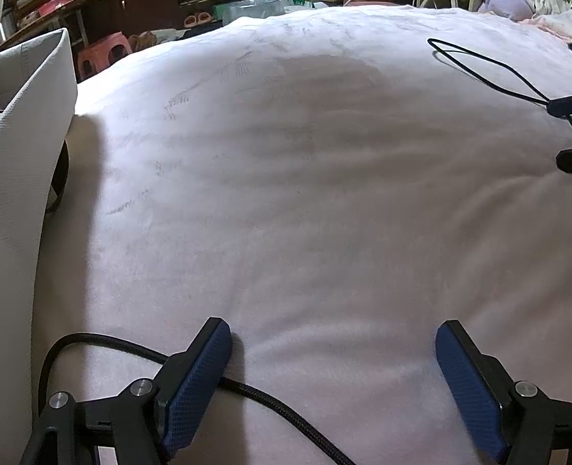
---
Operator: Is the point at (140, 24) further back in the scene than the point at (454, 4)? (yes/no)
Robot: yes
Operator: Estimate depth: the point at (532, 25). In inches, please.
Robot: ~23.7 in
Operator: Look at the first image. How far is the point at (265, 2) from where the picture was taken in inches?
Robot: ~51.7 in
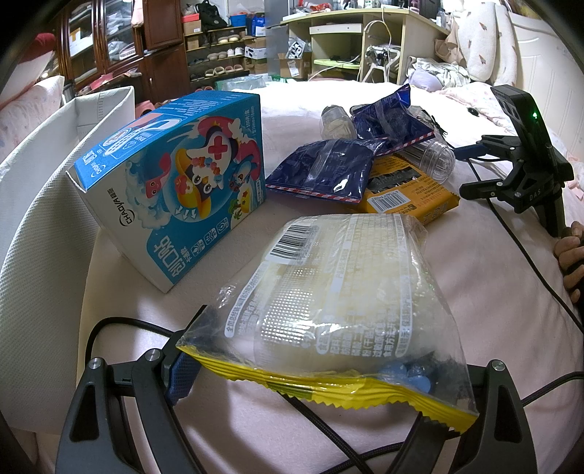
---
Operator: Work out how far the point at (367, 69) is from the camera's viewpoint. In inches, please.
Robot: ~40.7 in
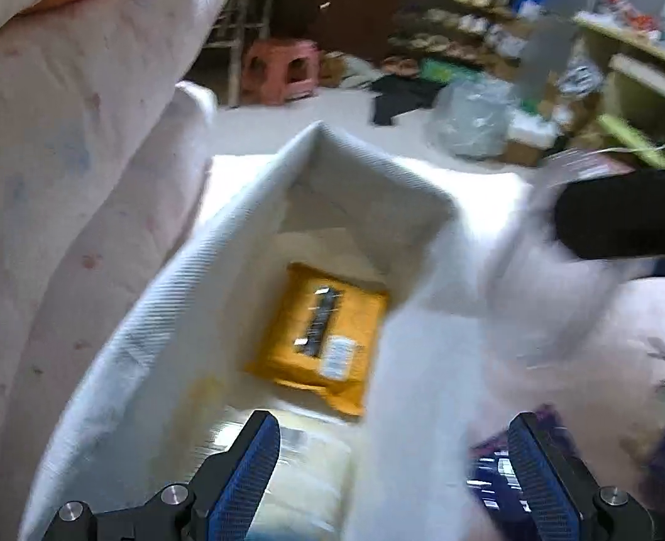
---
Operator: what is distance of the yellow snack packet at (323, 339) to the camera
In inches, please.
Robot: ~10.0 in
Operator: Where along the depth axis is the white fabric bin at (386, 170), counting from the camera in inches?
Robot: ~9.8 in
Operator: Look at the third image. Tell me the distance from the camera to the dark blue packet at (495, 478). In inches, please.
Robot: ~8.2 in
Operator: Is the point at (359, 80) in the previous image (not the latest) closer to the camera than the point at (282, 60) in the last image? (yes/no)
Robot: yes
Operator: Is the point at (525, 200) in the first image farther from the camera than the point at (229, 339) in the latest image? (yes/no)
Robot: no
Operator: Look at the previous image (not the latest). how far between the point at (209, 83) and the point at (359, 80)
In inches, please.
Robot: ~85.4 in
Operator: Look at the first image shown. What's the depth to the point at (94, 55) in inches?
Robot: ~59.9 in
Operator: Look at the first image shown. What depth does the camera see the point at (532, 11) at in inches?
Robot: ~24.0 in
